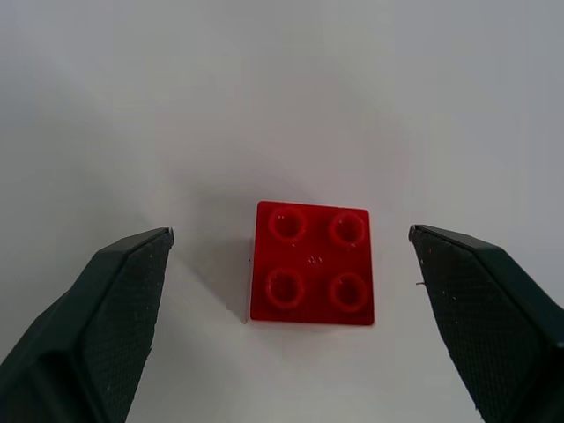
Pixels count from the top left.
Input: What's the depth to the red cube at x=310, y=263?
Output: The red cube at x=310, y=263 sits about 9.6 centimetres away.
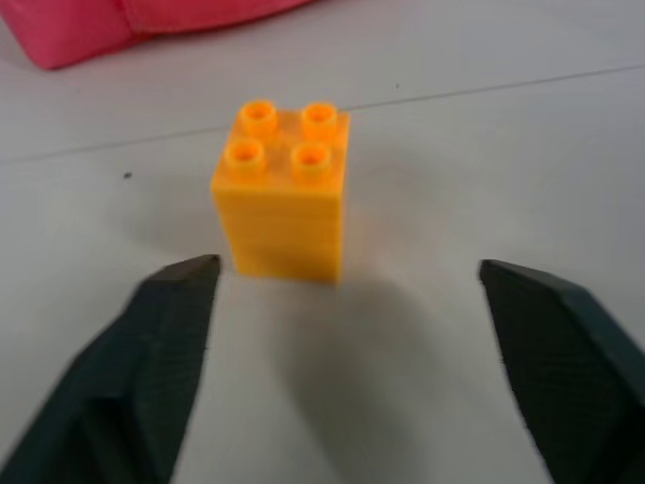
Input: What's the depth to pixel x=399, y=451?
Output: Pixel x=399, y=451 sits about 9.8 centimetres away.
